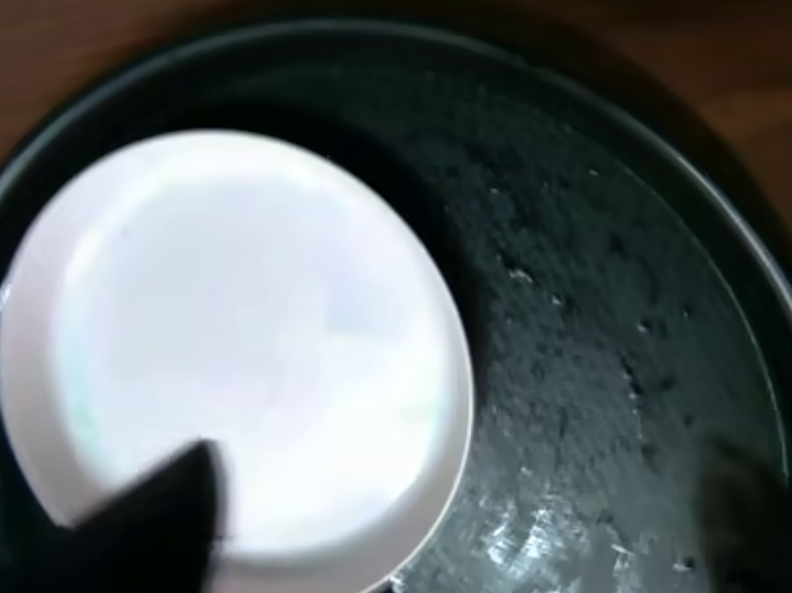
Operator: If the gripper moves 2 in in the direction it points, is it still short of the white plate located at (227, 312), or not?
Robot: yep
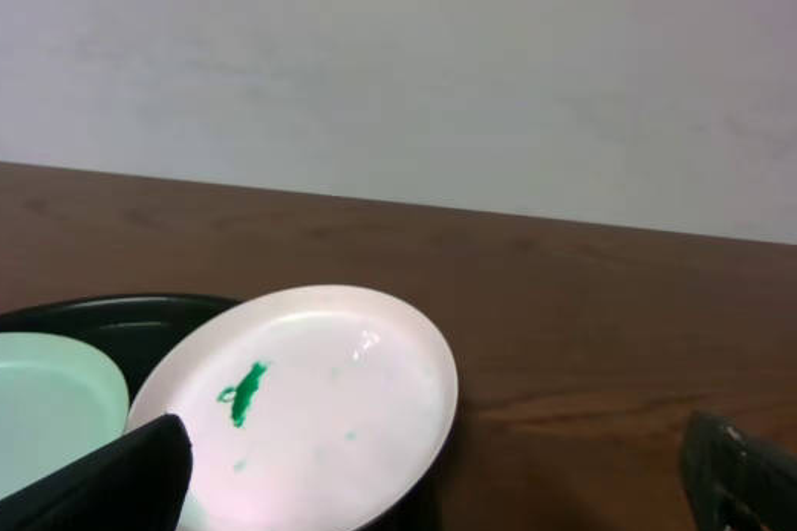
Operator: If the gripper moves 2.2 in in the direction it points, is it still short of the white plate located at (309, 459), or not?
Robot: yep
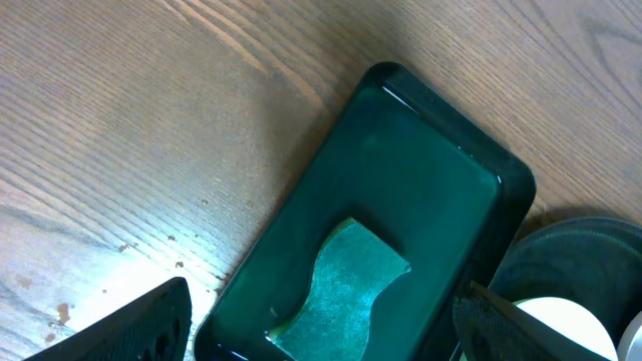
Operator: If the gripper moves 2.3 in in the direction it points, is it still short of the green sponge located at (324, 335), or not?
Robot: yep
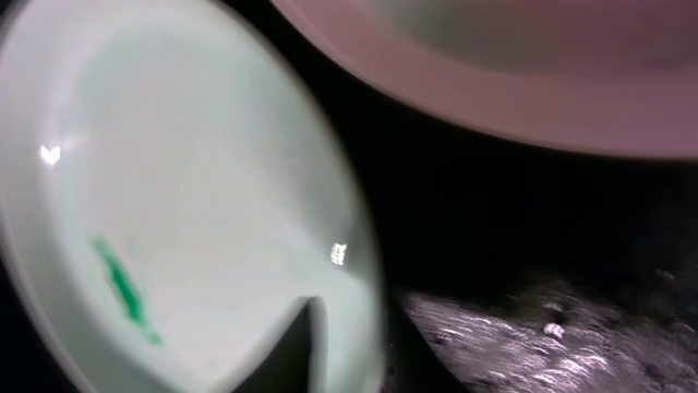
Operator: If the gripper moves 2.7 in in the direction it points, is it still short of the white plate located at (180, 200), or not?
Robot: nope
